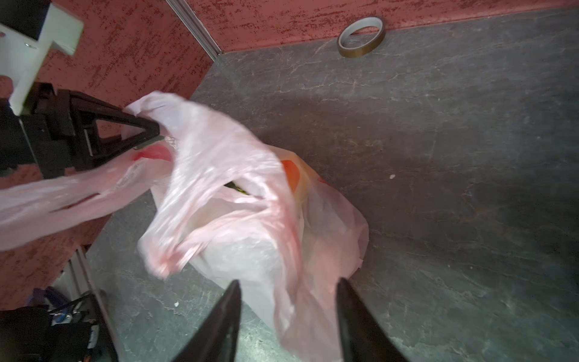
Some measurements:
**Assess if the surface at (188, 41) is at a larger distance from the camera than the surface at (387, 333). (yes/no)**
yes

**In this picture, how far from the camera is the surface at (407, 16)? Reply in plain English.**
Approximately 15.2 in.

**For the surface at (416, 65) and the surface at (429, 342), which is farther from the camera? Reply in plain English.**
The farther one is the surface at (416, 65).

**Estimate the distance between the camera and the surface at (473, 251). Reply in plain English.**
I'd estimate 8.3 in.

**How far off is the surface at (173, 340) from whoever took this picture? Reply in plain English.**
Approximately 12.8 in.

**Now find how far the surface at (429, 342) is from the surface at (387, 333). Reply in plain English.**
My estimate is 1.5 in.

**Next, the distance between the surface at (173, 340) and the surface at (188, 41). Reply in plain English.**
I'd say 31.1 in.

